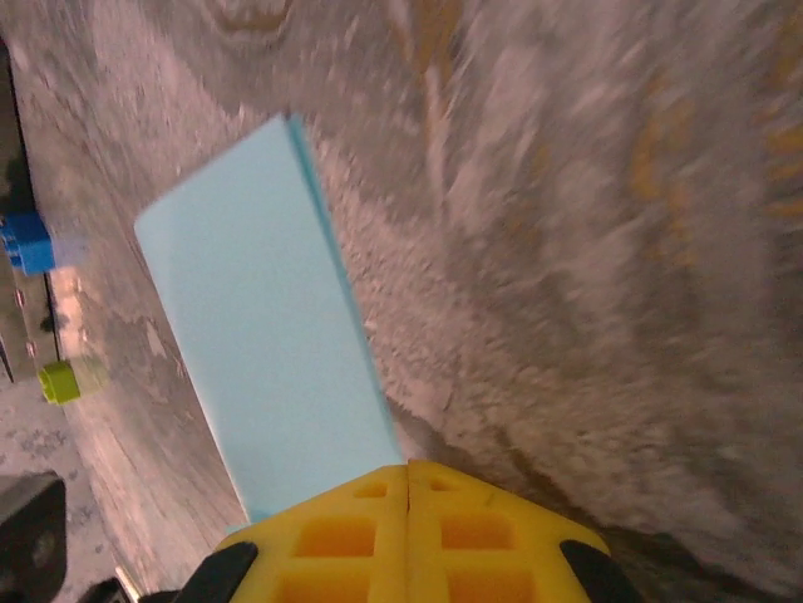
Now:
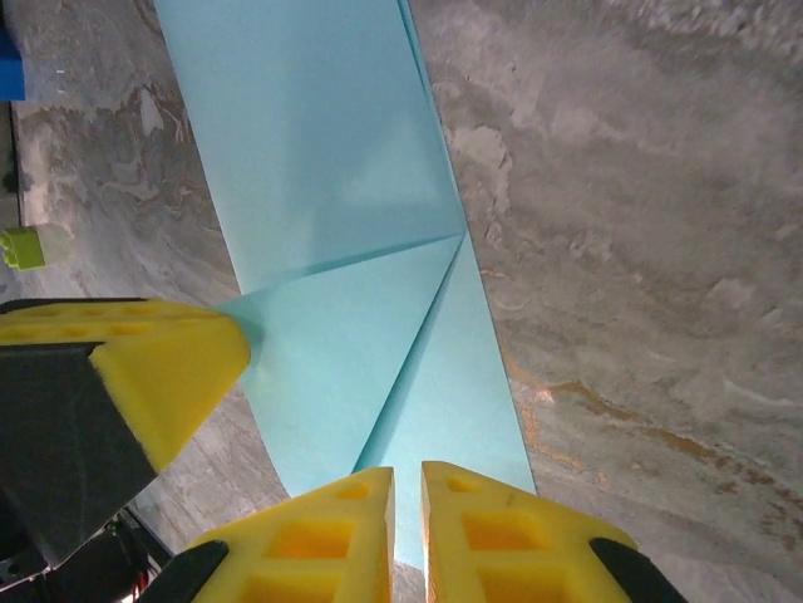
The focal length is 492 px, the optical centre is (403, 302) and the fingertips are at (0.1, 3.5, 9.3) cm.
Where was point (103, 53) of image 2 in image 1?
[113, 275]
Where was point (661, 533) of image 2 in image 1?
out of view
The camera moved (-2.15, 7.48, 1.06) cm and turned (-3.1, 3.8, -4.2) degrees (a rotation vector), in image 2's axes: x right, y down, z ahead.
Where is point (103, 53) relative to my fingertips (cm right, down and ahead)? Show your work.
Match in image 1: (113, 275)
Lens distortion: small
With the camera's turn undone = (113, 275) rotated by (3.1, -3.8, 4.2) degrees = (69, 223)
Shift in y = 223 − 53 = 170 px
Pixels from centre = 223 − 302 = -79 px
Depth = (focal length × move down − pixels from centre × move ahead) ÷ shift = (492 × 7.48 − (-79) × 1.06) ÷ 170 = (3680.16 − (-83.74)) ÷ 170 = 3763.9 ÷ 170 = 22.1 cm
Right of the camera ≈ -13.7 cm
Down from the camera ≈ -11.3 cm
From the fingertips = (right, down, depth) − fingertips = (-13.7, -11.3, 22.1) − (0.1, 3.5, 9.3) = (-13.8, -14.8, 12.8) cm
Between the fingers? no
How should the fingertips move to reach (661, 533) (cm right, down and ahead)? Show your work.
Match in image 1: out of view, so can't triangulate
Depth ≈ 9.1 cm
Right of the camera = (x − centre x) × depth ÷ focal length = (661 − 403) × 9.1 ÷ 492 = 4.8 cm
Down from the camera = (y − centre y) × depth ÷ focal length = (533 − 302) × 9.1 ÷ 492 = 4.3 cm
From the fingertips = (right, down, depth) − fingertips = (4.8, 4.3, 9.1) − (0.1, 3.5, 9.3) = (4.7, 0.8, -0.2) cm
Between the fingers? maybe
